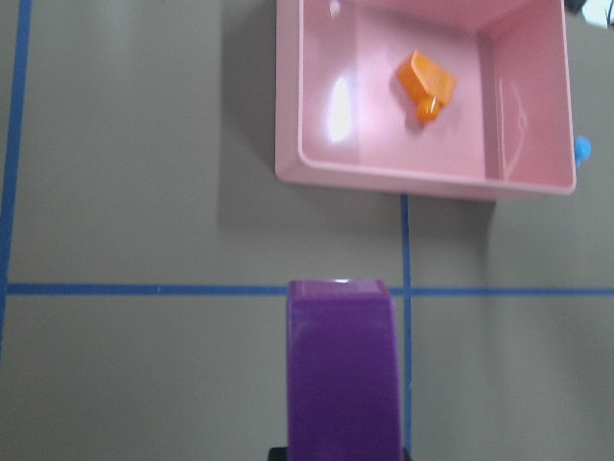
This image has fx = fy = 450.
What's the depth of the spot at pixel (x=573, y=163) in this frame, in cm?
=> 48.9 cm
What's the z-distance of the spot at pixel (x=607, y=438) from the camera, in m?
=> 0.604 m
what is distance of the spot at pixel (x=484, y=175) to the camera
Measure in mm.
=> 571 mm
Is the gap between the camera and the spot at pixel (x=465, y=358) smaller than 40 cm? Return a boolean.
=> false
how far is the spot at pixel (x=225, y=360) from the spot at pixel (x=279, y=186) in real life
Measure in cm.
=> 18.5 cm
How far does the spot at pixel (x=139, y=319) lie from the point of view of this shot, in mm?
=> 413 mm
